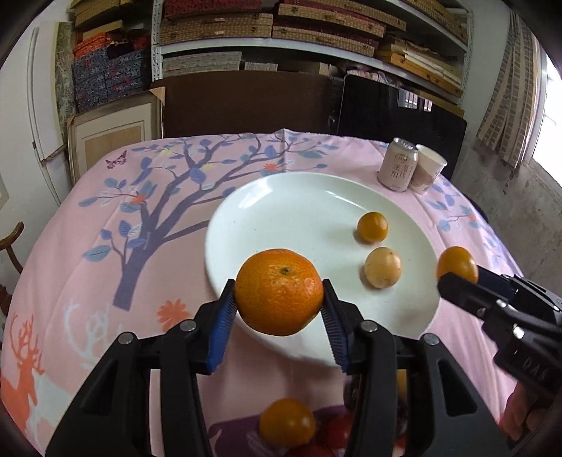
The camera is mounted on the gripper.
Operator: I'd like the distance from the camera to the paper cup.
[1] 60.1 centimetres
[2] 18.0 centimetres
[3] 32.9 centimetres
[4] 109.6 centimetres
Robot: [3]
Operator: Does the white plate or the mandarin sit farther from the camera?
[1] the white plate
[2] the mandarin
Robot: [1]
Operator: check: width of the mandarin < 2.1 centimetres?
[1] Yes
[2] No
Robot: [2]
